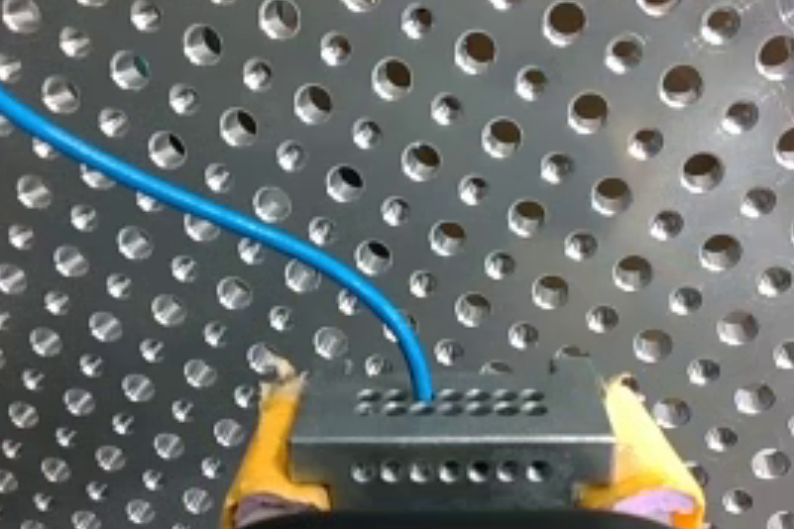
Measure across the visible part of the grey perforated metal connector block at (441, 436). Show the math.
True size ≈ 3.8 cm
Edges: (292, 440), (610, 432)
Apparent size = sqrt((610 - 292)^2 + (440 - 432)^2) = 318 px
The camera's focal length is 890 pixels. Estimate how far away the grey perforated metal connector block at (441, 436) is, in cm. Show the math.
Depth = focal length * true size / apparent size = 890 * 3.8 / 318 = 10.6 cm
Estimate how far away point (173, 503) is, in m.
0.270
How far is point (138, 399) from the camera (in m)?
0.255
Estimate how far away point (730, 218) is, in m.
0.204
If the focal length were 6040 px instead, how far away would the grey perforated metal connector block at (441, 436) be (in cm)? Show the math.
Depth = focal length * true size / apparent size = 6040 * 3.8 / 318 = 72.2 cm
